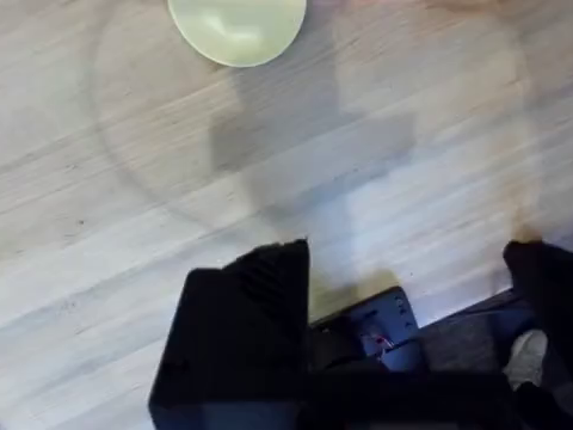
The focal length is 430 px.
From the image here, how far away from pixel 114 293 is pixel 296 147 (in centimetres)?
24.2

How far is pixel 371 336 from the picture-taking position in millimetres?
503

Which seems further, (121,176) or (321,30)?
(121,176)

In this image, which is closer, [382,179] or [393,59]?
[393,59]

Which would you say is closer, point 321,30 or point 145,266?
point 321,30

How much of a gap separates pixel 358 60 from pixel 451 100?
104 millimetres

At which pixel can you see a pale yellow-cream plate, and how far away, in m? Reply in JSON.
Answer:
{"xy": [239, 28], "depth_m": 0.380}

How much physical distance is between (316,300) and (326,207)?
11.2 centimetres

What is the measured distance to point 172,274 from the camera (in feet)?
1.510

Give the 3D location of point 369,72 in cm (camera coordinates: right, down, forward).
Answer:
(7.8, -13.4, 40.8)

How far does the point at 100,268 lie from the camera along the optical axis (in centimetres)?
45.0

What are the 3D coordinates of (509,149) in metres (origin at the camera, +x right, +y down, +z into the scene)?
(0.236, -0.069, 0.450)

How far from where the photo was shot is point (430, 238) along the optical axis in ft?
1.567

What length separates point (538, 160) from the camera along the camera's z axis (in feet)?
1.502

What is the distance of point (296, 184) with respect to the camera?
43.9 cm

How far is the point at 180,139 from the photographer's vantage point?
16.22 inches

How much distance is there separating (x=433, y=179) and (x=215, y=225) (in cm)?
23.3

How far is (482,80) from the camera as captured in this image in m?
0.421
